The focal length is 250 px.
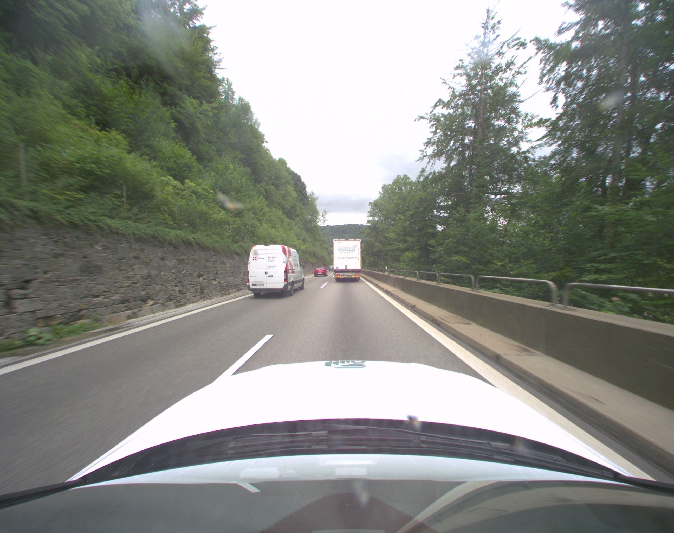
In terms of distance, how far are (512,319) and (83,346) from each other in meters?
8.18

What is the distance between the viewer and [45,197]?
6092 mm

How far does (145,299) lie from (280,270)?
15.6 ft

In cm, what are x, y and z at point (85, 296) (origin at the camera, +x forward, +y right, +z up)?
(620, -629, -76)

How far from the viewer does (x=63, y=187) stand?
653 centimetres

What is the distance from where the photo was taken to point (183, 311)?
8767mm

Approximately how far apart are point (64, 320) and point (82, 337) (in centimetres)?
51

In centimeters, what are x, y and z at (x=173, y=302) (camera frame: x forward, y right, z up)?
(915, -610, -133)

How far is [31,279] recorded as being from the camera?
5263 mm

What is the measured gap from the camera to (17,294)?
4960mm

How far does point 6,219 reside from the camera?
16.7 feet

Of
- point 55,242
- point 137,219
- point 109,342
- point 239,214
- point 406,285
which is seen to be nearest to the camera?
point 109,342

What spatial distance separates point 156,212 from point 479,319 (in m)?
12.2

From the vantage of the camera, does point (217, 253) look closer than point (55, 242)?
No

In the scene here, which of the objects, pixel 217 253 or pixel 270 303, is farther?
pixel 217 253

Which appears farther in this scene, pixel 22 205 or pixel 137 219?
pixel 137 219

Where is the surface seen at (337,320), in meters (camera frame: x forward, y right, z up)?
(7.10, -0.13, -1.53)

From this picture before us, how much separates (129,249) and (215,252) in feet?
17.1

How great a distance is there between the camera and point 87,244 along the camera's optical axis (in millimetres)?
6625

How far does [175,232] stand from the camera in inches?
403

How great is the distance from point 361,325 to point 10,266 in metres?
7.33

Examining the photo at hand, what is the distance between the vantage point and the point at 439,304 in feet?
27.0

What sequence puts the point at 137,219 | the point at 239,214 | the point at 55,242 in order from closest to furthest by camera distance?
the point at 55,242 < the point at 137,219 < the point at 239,214
